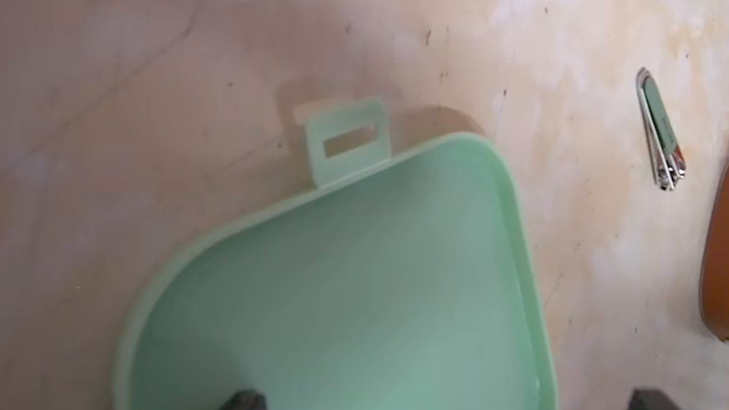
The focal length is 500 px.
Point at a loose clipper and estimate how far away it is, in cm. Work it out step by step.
Location: (661, 132)
Opposite edges: (649, 71), (672, 188)
Size in the image = sqrt((672 - 649)^2 + (188 - 71)^2) = 119 px
Real size: about 5.8 cm
Depth = focal length * real size / size in the image = 500 * 5.8 / 119 = 24.4 cm
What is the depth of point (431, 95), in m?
0.133
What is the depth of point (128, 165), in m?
0.084
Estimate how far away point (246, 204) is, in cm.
9.9
